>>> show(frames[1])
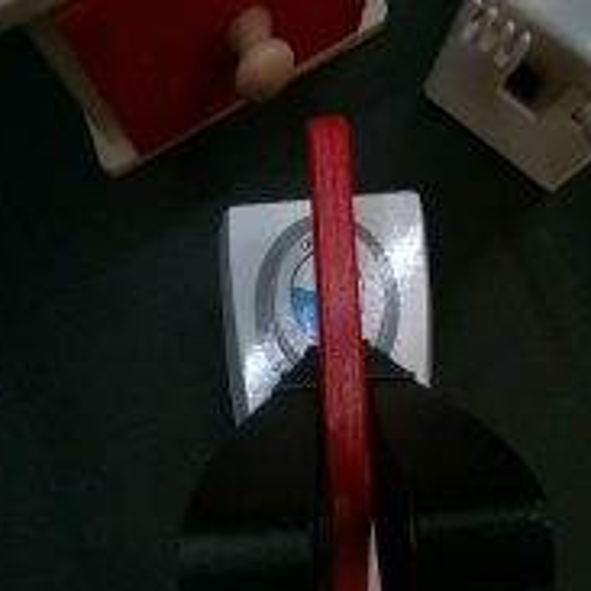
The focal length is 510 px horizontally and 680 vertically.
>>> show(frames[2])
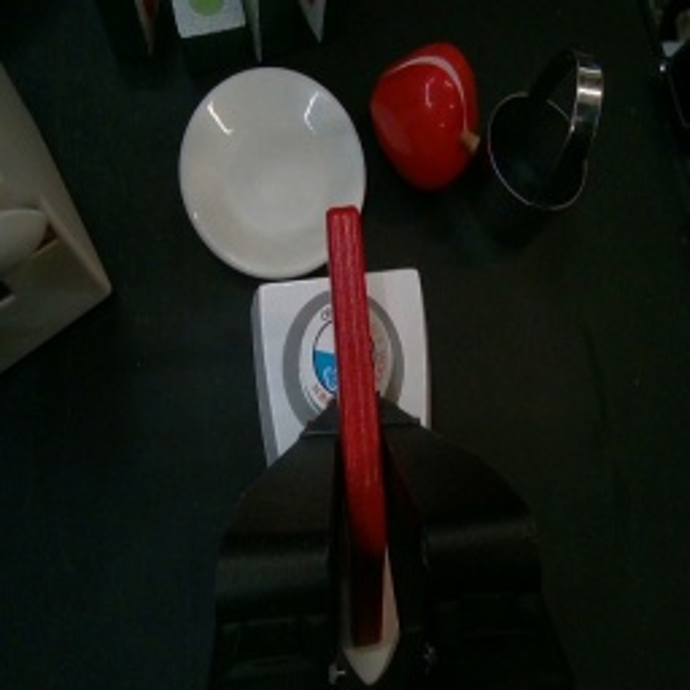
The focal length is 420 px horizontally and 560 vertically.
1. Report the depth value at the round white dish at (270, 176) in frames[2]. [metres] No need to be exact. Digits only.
0.22
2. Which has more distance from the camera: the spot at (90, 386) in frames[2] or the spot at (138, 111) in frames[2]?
spot at (138, 111) in frames[2]
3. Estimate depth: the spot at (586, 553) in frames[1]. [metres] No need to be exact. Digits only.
0.21
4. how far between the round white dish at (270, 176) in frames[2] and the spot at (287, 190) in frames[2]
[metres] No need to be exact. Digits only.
0.01
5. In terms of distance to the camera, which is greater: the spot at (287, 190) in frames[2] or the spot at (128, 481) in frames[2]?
spot at (287, 190) in frames[2]
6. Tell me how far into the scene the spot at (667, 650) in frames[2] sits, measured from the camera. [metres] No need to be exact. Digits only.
0.20
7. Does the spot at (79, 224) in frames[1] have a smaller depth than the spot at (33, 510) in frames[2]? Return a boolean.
false
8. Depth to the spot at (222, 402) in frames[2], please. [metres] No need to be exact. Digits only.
0.19
